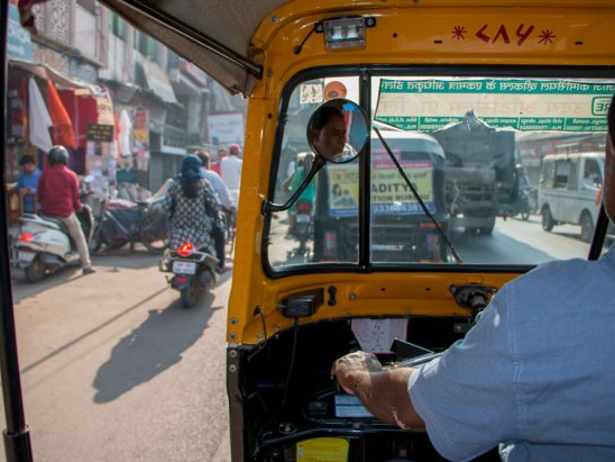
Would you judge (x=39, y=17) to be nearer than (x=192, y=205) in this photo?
No

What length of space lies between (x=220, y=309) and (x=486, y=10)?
5.05 metres

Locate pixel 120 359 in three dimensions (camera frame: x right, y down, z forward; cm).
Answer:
(-172, 118, 463)

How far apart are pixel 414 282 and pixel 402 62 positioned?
94 centimetres

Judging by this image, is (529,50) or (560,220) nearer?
(529,50)

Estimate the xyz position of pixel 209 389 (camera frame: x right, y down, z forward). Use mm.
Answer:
(-788, 1272, 4031)

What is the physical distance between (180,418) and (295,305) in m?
2.03

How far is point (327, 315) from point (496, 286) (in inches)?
30.2

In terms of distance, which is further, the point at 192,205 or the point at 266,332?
the point at 192,205

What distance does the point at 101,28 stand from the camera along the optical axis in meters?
14.0

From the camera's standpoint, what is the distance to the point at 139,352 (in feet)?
15.8

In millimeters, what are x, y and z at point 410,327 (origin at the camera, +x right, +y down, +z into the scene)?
(472, 443, 2287)

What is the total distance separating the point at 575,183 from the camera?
237 centimetres

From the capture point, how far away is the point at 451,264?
2.23 metres

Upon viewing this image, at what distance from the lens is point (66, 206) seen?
24.9 ft

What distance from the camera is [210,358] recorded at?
4678 mm

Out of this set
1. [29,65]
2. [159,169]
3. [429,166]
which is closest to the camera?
[429,166]

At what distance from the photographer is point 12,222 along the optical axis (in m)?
7.92

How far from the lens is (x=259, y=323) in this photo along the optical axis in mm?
1943

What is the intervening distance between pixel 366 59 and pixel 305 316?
1051 millimetres

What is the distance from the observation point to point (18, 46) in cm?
856

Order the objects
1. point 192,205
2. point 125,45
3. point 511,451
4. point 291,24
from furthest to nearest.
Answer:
1. point 125,45
2. point 192,205
3. point 291,24
4. point 511,451

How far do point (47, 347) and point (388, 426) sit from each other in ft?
13.4
